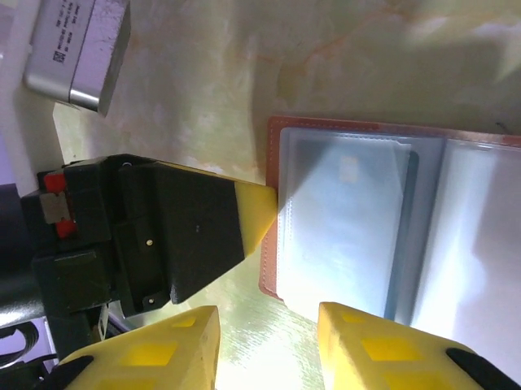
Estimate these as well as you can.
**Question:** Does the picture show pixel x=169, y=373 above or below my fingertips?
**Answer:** below

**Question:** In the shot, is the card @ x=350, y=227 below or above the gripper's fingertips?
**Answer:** above

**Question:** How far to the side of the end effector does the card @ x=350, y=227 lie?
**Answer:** right by 3.6cm

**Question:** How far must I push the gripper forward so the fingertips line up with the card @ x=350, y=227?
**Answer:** around 5.1cm

